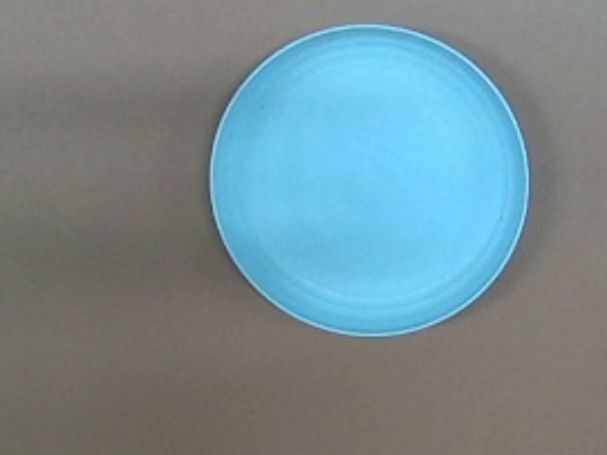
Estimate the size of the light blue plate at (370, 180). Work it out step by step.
Physical size ≈ 20.5 cm
Edges: (209, 181), (529, 181)
Apparent size = 529 − 209 = 320 px
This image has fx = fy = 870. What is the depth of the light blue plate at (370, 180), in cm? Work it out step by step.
Distance from the camera = focal length × physical size ÷ apparent size = 870 × 20.5 ÷ 320 = 55.7 cm
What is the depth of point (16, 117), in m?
0.566
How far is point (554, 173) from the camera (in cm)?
56.8
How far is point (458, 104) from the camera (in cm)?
55.7
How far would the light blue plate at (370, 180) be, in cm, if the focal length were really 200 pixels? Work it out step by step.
Distance from the camera = focal length × physical size ÷ apparent size = 200 × 20.5 ÷ 320 = 12.8 cm
